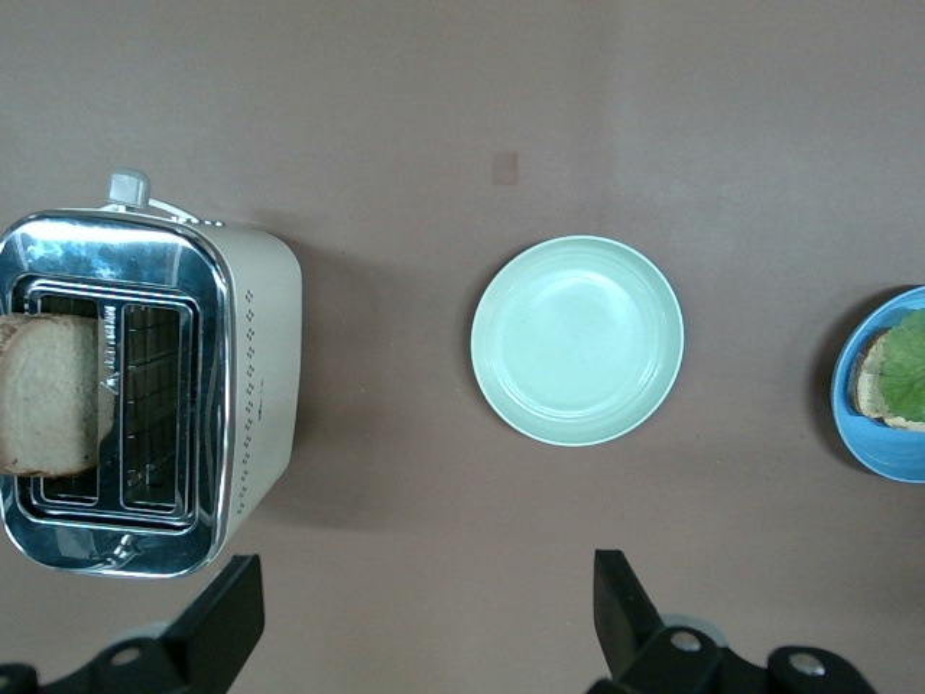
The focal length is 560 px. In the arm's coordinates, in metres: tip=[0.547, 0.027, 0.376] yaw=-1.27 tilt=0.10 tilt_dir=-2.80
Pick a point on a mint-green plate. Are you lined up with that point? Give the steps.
Mint-green plate: pixel (575, 326)
Where the gripper would land: (454, 342)
Gap right in the picture ≈ 0.115 m
Gap up in the picture ≈ 0.015 m
Picture right, in the arm's axes = (cos(yaw), sin(yaw)) = (cos(-1.27), sin(-1.27)) = (0.296, -0.955)
Picture up, in the arm's axes = (-sin(yaw), cos(yaw)) = (0.955, 0.296)
Move = gap right × picture right + gap up × picture up = 0.115 × (0.296, -0.955) + 0.015 × (0.955, 0.296) = (0.048, -0.105) m
Goal = tip + move = (0.547, 0.027) + (0.048, -0.105) = (0.595, -0.078) m
Length of the move = √(0.048² + (-0.105)²) = 0.115 m
Lined up (within 0.02 m)? 0.115 ≥ 0.02, so no
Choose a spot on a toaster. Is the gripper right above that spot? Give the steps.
Toaster: pixel (194, 300)
Where the gripper would land: (454, 342)
Gap right in the picture ≈ -0.159 m
Gap up in the picture ≈ 0.061 m
Picture right, in the arm's axes = (cos(yaw), sin(yaw)) = (cos(-1.27), sin(-1.27)) = (0.296, -0.955)
Picture up, in the arm's axes = (-sin(yaw), cos(yaw)) = (0.955, 0.296)
Move = gap right × picture right + gap up × picture up = -0.159 × (0.296, -0.955) + 0.061 × (0.955, 0.296) = (0.011, 0.170) m
Goal = tip + move = (0.547, 0.027) + (0.011, 0.170) = (0.558, 0.197) m
Length of the move = √(0.011² + 0.170²) = 0.170 m
Lined up (within 0.02 m)? 0.170 ≥ 0.02, so no
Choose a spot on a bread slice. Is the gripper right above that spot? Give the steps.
Bread slice: pixel (49, 383)
Where the gripper would land: (454, 342)
Gap right in the picture ≈ -0.244 m
Gap up in the picture ≈ 0.014 m (measured parallel to the ground, though from here the point appears below the landing spot)
Picture right, in the arm's axes = (cos(yaw), sin(yaw)) = (cos(-1.27), sin(-1.27)) = (0.296, -0.955)
Picture up, in the arm's axes = (-sin(yaw), cos(yaw)) = (0.955, 0.296)
Move = gap right × picture right + gap up × picture up = -0.244 × (0.296, -0.955) + 0.014 × (0.955, 0.296) = (-0.059, 0.237) m
Goal = tip + move = (0.547, 0.027) + (-0.059, 0.237) = (0.488, 0.264) m
Length of the move = √((-0.059)² + 0.237²) = 0.244 m
Lined up (within 0.02 m)? 0.244 ≥ 0.02, so no
